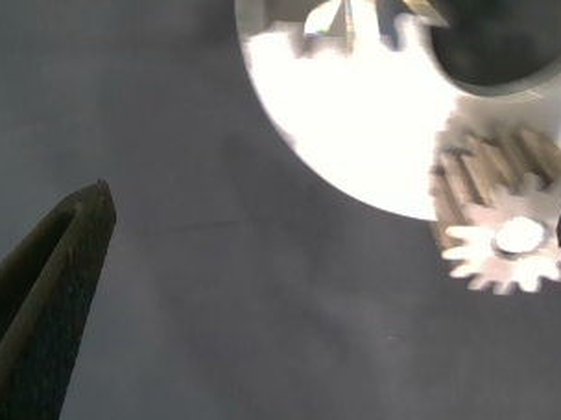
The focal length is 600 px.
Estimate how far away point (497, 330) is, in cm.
23.5
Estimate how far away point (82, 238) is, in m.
0.105
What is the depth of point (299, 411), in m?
0.263
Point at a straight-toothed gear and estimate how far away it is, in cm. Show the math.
Location: (499, 207)
Edge pixels: (505, 134), (513, 288)
Span in pixels = √((513 - 505)² + (288 - 134)²) = 154 px
Real span ≈ 4.3 cm
Distance from the camera = focal length × real span / span in pixels = 600 × 4.3 / 154 = 16.8 cm
